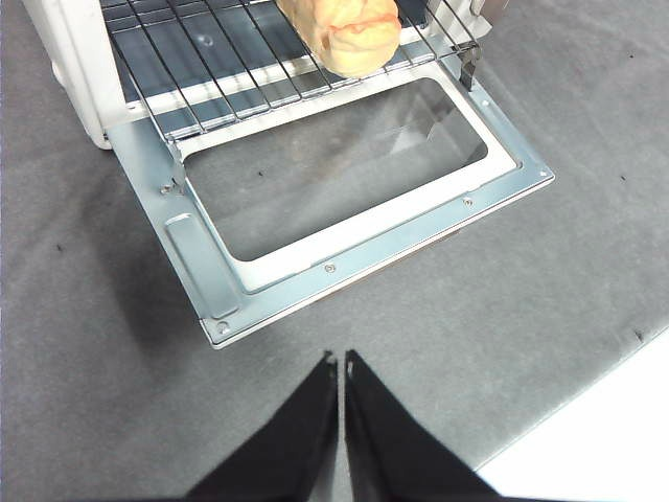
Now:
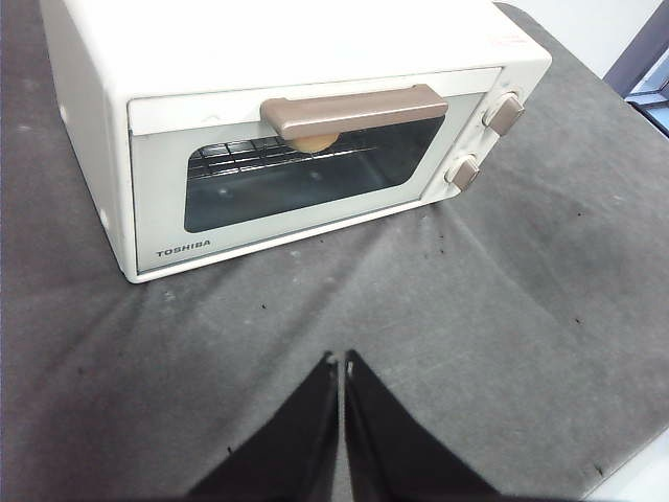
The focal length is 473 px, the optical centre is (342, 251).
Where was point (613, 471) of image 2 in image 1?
[653, 336]
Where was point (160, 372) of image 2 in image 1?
[148, 247]
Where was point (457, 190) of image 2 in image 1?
[486, 26]
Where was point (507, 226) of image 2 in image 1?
[545, 72]
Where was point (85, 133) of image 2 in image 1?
out of view
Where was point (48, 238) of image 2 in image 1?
[9, 106]
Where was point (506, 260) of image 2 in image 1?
[543, 113]
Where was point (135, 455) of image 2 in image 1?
[128, 332]
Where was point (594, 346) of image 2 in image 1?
[640, 205]
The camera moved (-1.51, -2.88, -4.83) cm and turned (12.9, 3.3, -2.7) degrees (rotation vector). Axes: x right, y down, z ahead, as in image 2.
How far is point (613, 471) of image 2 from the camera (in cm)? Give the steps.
Match in image 1: (653, 336)
Lens distortion: small
Without the rotation = (653, 336) rotated by (-12.9, -3.3, 2.7) degrees = (629, 462)
Shift in x = 629 − 613 = 16 px
Pixels from centre = 629 − 342 = 287 px
Depth = (focal length × move right − pixels from centre × move ahead) / shift = (473 × (-1.51) − 287 × (-4.83)) / 16 = (-714.23 − (-1386.21)) / 16 = 671.98 / 16 = 42.0 cm
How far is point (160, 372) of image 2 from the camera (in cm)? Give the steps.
Match in image 1: (148, 247)
Lens distortion: small
Without the rotation = (148, 247) rotated by (-12.9, -3.3, 2.7) degrees = (108, 346)
Shift in x = 108 − 160 = -52 px
Pixels from centre = 108 − 342 = -234 px
Depth = (focal length × move right − pixels from centre × move ahead) / shift = (473 × (-1.51) − (-234) × (-4.83)) / (-52) = (-714.23 − 1130.22) / (-52) = -1844.45 / (-52) = 35.5 cm
